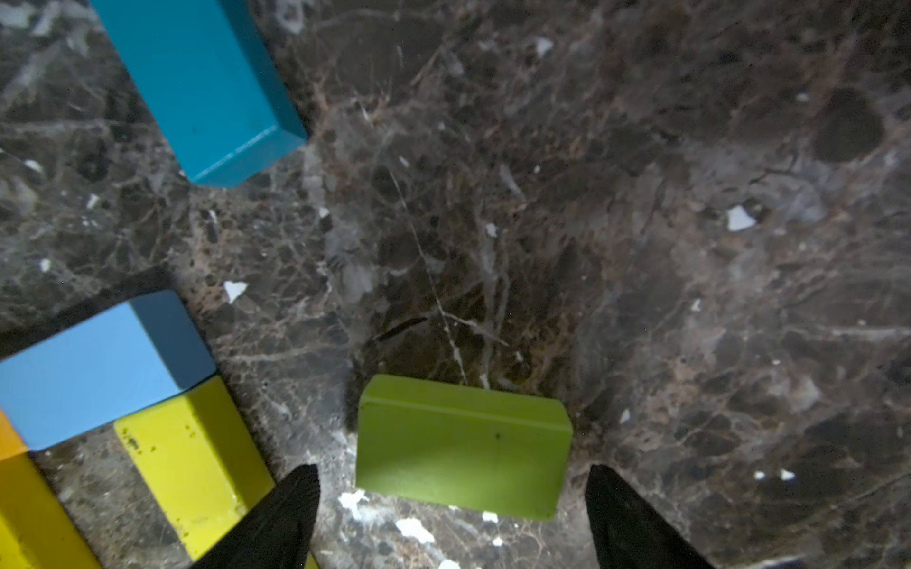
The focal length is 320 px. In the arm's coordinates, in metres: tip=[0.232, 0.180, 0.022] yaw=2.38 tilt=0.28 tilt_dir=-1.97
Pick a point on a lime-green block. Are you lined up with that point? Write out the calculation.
Lime-green block: pixel (463, 444)
Going straight down, the gripper lands at: (453, 475)
Error right in the picture ≈ 0.002 m
Error up in the picture ≈ 0.012 m
Picture right, in the arm's axes = (cos(yaw), sin(yaw)) = (cos(2.38), sin(2.38)) = (-0.724, 0.690)
Picture up, in the arm's axes = (-sin(yaw), cos(yaw)) = (-0.690, -0.724)
Move = error right · picture right + error up · picture up = 0.002 · (-0.724, 0.690) + 0.012 · (-0.690, -0.724) = (-0.010, -0.007) m
New position = tip + move = (0.232, 0.180) + (-0.010, -0.007) = (0.222, 0.173) m
Distance to move = √((-0.010)² + (-0.007)²) = 0.012 m
Lined up (within 0.02 m)? 0.012 < 0.02, so yes
